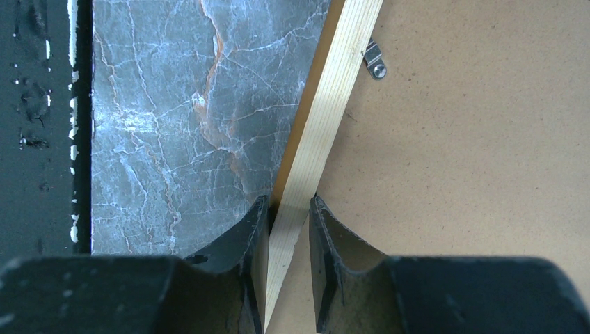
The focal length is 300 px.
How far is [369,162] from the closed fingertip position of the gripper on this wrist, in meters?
0.044

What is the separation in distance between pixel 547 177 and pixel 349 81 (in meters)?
0.146

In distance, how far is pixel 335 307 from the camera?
6.8cm

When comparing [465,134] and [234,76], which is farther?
[465,134]

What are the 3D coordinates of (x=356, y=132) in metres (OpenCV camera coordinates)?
(0.030, -0.017, 0.144)

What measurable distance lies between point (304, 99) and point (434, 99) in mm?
65

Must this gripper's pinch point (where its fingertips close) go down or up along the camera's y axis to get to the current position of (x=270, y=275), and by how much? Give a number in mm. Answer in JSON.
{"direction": "down", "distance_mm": 38}

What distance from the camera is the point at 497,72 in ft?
0.483

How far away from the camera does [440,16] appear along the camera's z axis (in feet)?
0.435

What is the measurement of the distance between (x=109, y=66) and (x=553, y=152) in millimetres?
234

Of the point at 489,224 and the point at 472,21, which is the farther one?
the point at 489,224

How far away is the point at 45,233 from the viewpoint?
0.457ft

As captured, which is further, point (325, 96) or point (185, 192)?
point (185, 192)

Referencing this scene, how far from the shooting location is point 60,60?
0.118 meters

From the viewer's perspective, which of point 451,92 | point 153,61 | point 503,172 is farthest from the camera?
point 503,172

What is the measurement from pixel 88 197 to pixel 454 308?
155 millimetres

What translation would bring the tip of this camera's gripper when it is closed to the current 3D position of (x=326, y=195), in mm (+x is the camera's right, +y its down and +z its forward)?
(18, -3, 3)

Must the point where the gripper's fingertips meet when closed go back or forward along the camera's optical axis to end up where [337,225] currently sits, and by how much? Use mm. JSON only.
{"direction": "back", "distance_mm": 47}

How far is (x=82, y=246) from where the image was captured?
0.478 feet

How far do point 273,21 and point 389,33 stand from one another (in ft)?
0.166

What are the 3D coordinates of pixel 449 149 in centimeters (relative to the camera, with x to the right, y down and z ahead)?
(8.2, -1.0, 15.7)

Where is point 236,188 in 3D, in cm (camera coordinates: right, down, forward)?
(-2.9, 1.0, 15.2)

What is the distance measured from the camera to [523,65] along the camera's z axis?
149 millimetres

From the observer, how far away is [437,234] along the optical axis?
6.93 inches

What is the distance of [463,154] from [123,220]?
0.581 feet

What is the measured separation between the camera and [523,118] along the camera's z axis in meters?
0.160

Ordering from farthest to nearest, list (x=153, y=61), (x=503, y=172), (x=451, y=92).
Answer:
(x=503, y=172) > (x=451, y=92) > (x=153, y=61)
